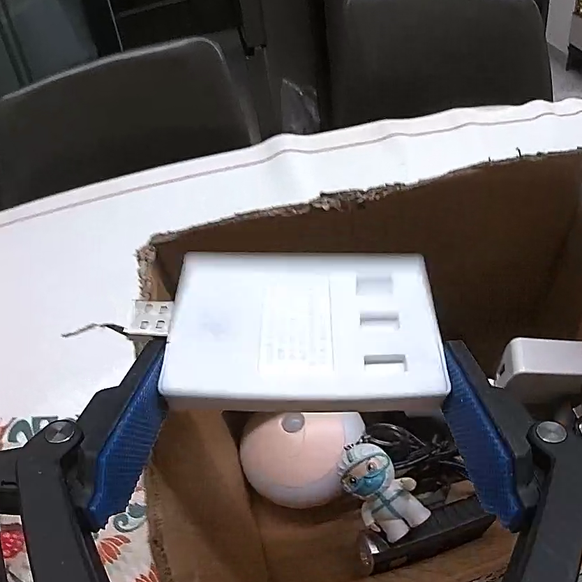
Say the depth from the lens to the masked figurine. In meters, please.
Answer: 0.168
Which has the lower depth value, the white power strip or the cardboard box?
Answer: white power strip
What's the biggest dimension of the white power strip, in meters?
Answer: 0.071
